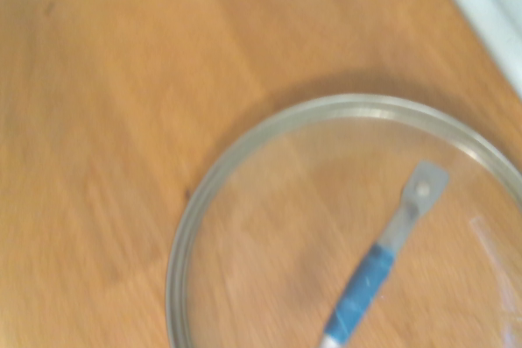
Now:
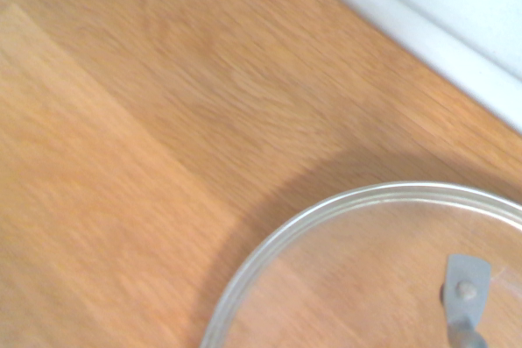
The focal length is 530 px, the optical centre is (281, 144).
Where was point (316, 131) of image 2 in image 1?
[351, 46]
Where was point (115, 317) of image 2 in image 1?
[147, 138]
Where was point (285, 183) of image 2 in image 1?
[311, 80]
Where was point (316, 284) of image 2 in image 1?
[309, 163]
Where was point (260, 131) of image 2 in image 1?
[305, 31]
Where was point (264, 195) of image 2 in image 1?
[291, 84]
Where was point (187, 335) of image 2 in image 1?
[198, 169]
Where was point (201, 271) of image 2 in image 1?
[222, 125]
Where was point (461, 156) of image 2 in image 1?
[464, 102]
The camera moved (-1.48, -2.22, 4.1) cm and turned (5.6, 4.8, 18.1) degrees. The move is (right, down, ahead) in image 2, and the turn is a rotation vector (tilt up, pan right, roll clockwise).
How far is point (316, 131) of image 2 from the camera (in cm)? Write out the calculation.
Same point in image 1: (351, 46)
Lens distortion: small
Corrected for the turn = (351, 46) rotated by (-5.6, -4.8, -18.1) degrees = (281, 89)
Shift in y = 89 − 131 = -42 px
Pixels from centre = 89 − 144 = -55 px
Depth = (focal length × move down − pixels from centre × move ahead) ÷ shift = (530 × (-2.22) − (-55) × 4.1) ÷ (-42) = (-1176.6 − (-225.5)) ÷ (-42) = -951.1 ÷ (-42) = 22.6 cm
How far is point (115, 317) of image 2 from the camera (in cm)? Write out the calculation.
Same point in image 1: (147, 138)
Lens distortion: small
Corrected for the turn = (147, 138) rotated by (-5.6, -4.8, -18.1) degrees = (111, 240)
Shift in y = 240 − 317 = -77 px
Pixels from centre = 240 − 144 = 96 px
Depth = (focal length × move down − pixels from centre × move ahead) ÷ shift = (530 × (-2.22) − 96 × 4.1) ÷ (-77) = (-1176.6 − 393.6) ÷ (-77) = -1570.2 ÷ (-77) = 20.4 cm
